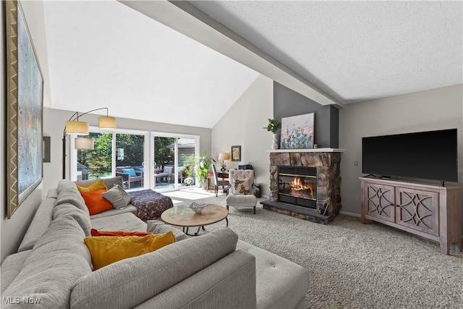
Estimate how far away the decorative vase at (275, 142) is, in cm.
471.5
